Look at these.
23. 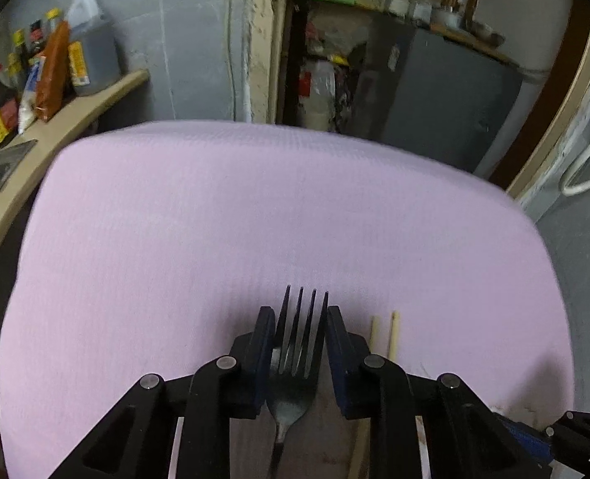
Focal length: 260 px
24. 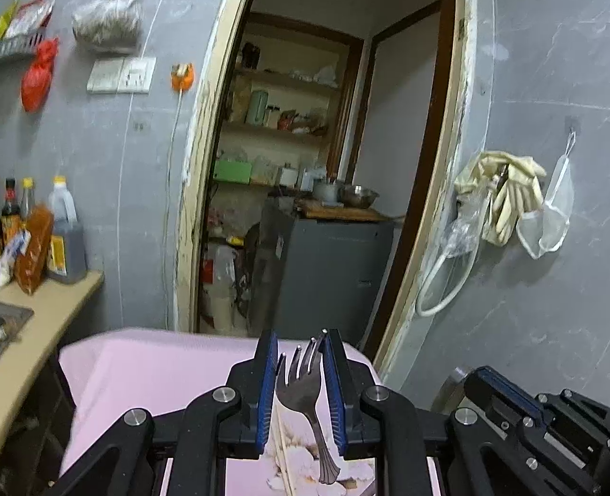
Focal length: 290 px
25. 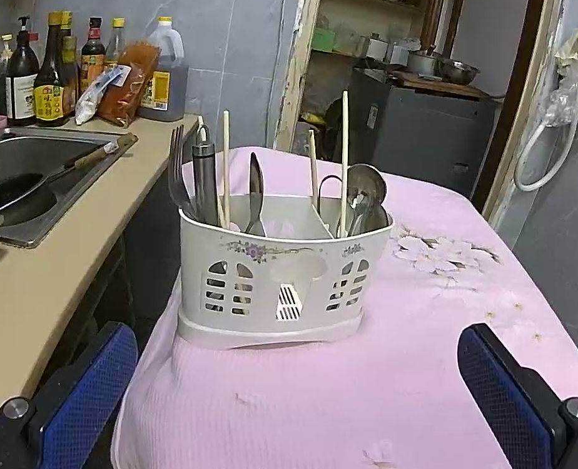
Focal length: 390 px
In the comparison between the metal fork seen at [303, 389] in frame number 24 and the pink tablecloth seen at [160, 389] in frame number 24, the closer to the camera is the metal fork.
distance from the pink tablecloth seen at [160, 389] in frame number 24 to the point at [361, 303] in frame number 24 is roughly 114.4 centimeters
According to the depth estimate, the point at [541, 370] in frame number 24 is 51.9 centimeters from the camera.
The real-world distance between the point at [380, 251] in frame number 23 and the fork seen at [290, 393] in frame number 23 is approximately 10.2 centimeters.
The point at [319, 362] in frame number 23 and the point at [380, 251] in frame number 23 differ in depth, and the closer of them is the point at [319, 362] in frame number 23.
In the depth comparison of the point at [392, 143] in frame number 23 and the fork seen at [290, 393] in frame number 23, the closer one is the fork seen at [290, 393] in frame number 23.
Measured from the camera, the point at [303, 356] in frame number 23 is 11.8 centimeters away.
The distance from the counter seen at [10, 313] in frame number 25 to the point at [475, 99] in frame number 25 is 158.3 centimeters.
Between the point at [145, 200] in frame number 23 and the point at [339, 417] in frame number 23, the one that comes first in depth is the point at [339, 417] in frame number 23.
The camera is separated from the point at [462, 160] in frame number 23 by 86.7 centimeters.
